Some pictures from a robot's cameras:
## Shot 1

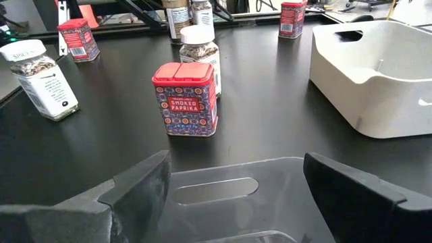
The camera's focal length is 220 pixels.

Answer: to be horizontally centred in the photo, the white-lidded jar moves right.
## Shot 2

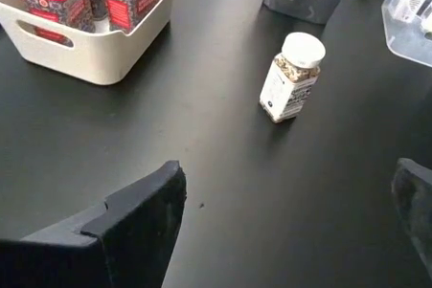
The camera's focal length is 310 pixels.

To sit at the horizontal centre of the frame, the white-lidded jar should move left.
